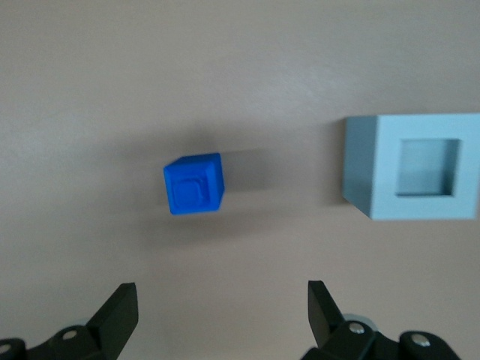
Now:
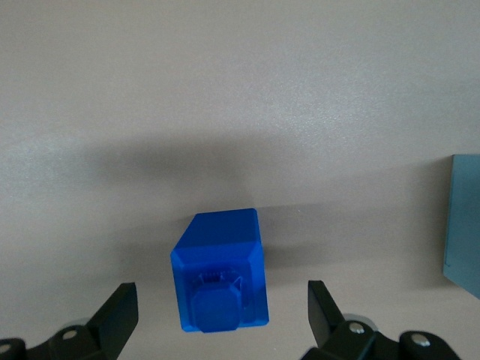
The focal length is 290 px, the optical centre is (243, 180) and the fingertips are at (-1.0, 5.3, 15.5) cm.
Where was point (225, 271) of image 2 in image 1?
[193, 176]
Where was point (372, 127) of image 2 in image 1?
[294, 99]
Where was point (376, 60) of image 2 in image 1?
[295, 55]
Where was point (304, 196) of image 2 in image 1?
[251, 144]
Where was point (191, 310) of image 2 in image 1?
[174, 197]
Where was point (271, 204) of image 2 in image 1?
[230, 150]
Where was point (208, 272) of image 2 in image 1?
[183, 177]
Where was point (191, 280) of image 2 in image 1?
[175, 182]
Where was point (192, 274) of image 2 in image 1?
[175, 179]
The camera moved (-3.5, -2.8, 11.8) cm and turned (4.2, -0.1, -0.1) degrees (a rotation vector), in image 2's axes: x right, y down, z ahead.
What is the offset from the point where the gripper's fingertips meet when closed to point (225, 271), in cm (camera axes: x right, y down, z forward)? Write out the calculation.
In image 1: (193, 176)
Lens distortion: small
Without the rotation = (193, 176) rotated by (-4.2, 0.1, 0.1) degrees = (193, 197)
Parallax in y = 197 - 271 = -74 px
Pixels from centre = 197 - 180 = 17 px
Depth = (focal length × move down - pixels from centre × move ahead) / parallax = (290 × (-2.8) - 17 × 11.8) / (-74) = (-812 - 200.6) / (-74) = -1012.6 / (-74) = 13.7 cm
Right of the camera = (x - centre x) × depth / focal length = (225 - 243) × 13.7 / 290 = -0.9 cm
Down from the camera = (y - centre y) × depth / focal length = (271 - 180) × 13.7 / 290 = 4.3 cm
Offset = (right, down, depth) - fingertips = (-0.9, 4.3, 13.7) - (-1.0, 5.3, 15.5) = (0.1, -1.0, -1.8) cm
If I closed now, would that point be between the fingertips? maybe
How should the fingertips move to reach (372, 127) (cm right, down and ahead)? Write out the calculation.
In image 1: (294, 99)
Lens distortion: small
Without the rotation = (294, 99) rotated by (-4.2, 0.1, 0.1) degrees = (294, 122)
Parallax in x = 294 - 372 = -78 px
Pixels from centre = 294 - 243 = 51 px
Depth = (focal length × move right - pixels from centre × move ahead) / parallax = (290 × (-3.5) - 51 × 11.8) / (-78) = (-1015 - 601.8) / (-78) = -1616.8 / (-78) = 20.7 cm
Right of the camera = (x - centre x) × depth / focal length = (372 - 243) × 20.7 / 290 = 9.2 cm
Down from the camera = (y - centre y) × depth / focal length = (127 - 180) × 20.7 / 290 = -3.8 cm
Offset = (right, down, depth) - fingertips = (9.2, -3.8, 20.7) - (-1.0, 5.3, 15.5) = (10.2, -9.1, 5.2) cm
If I closed now, would that point be between the fingertips? no
